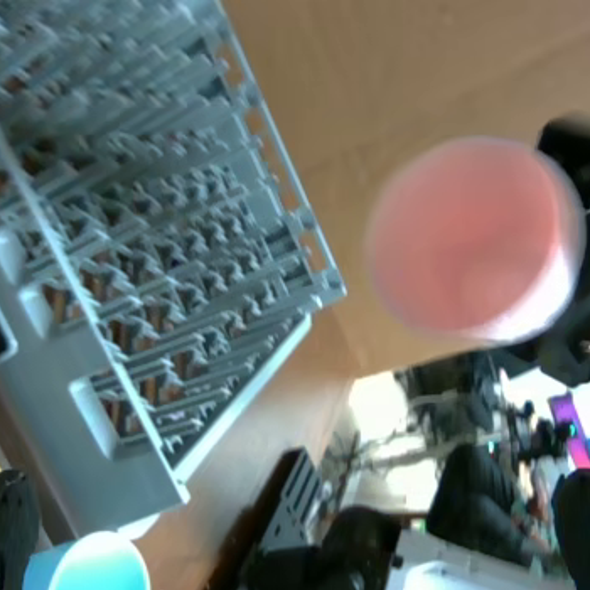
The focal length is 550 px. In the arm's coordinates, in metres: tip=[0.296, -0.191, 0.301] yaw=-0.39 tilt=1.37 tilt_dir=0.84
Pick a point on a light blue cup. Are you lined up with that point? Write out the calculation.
Light blue cup: pixel (90, 572)
Where the gripper would land if lowered straight down: left of the picture
Offset right in the picture ≈ 0.163 m
Offset up in the picture ≈ 0.057 m
Picture right, in the arm's axes = (cos(yaw), sin(yaw)) = (cos(-0.39), sin(-0.39)) = (0.925, -0.380)
Picture up, in the arm's axes = (-sin(yaw), cos(yaw)) = (0.380, 0.925)
Move = offset right × picture right + offset up × picture up = 0.163 × (0.925, -0.380) + 0.057 × (0.380, 0.925) = (0.172, -0.009) m
New position = tip + move = (0.296, -0.191) + (0.172, -0.009) = (0.468, -0.200) m
Length of the move = √(0.172² + (-0.009)²) = 0.172 m
Lined up (within 0.02 m)? 0.172 ≥ 0.02, so no
